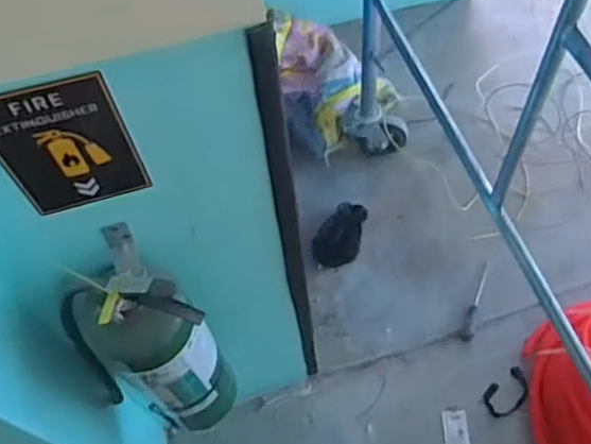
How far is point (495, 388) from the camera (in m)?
1.515
